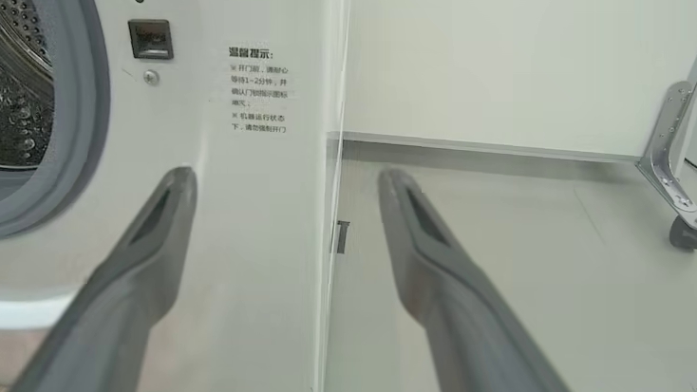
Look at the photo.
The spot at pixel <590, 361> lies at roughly 67 centimetres from the camera.
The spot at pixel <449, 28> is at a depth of 80 centimetres.
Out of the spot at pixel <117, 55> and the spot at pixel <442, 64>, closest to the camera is the spot at pixel <117, 55>.
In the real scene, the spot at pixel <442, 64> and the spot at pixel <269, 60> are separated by 68 centimetres, point to point.
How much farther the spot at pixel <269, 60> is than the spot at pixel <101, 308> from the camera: 15 centimetres.
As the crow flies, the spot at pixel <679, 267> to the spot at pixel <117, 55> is 90 centimetres.
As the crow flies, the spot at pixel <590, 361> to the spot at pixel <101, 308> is 72 centimetres.
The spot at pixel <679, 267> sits 83 centimetres from the camera.
